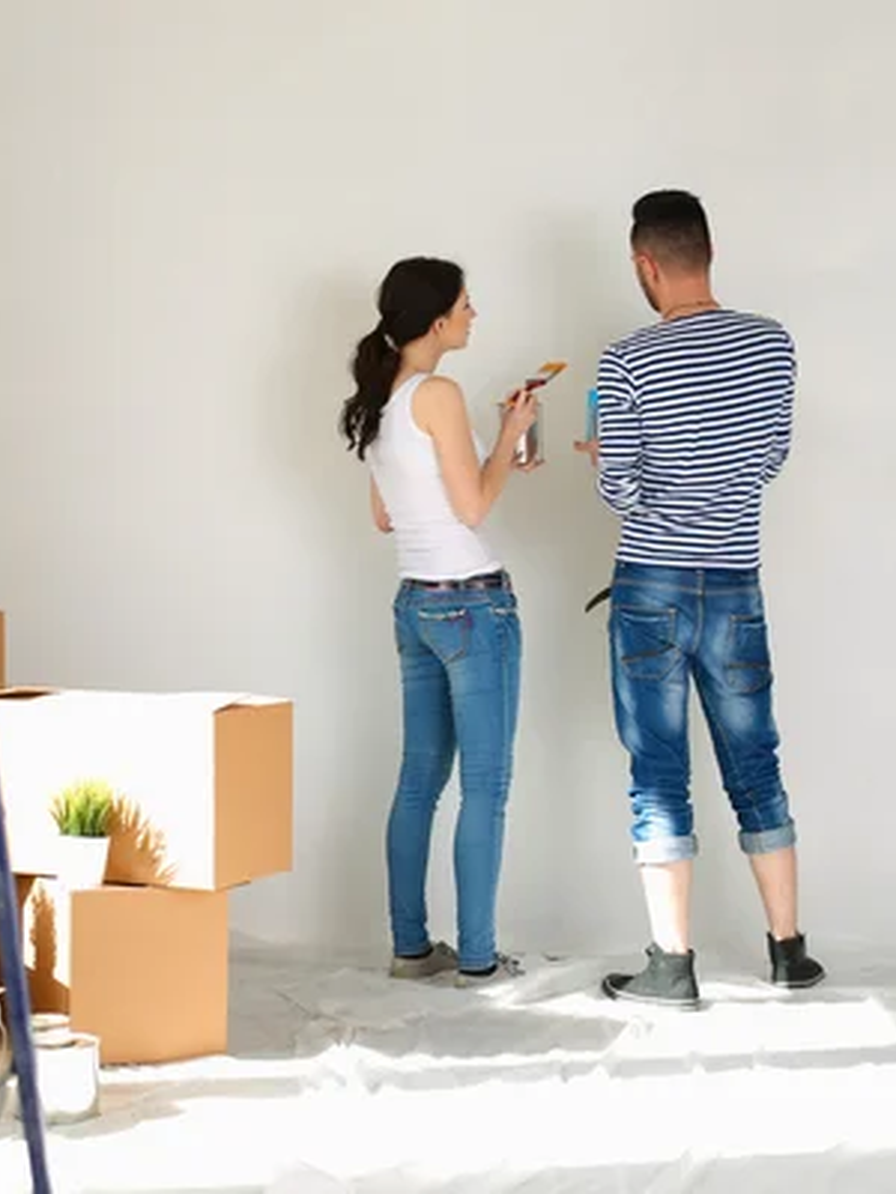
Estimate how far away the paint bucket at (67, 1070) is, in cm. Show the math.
Endpoints: (67, 1027), (67, 1123)
Real size: about 14.6 cm
Size in pixels = 1123 - 1027 = 96 px
Focal length: about 2000 px
Distance = focal length * real size / size in pixels = 2000 * 14.6 / 96 = 304.2 cm
